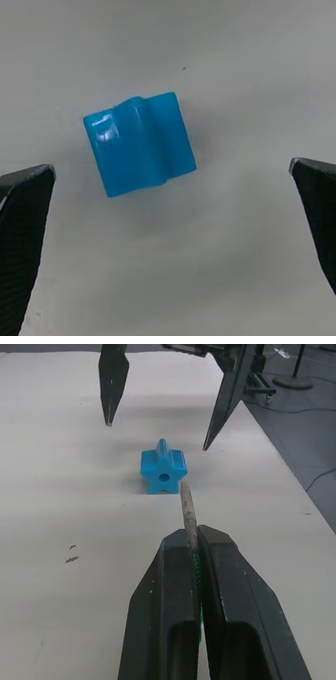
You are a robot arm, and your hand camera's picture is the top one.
check: width of the block located at (140, 143) < 1.7 cm?
no
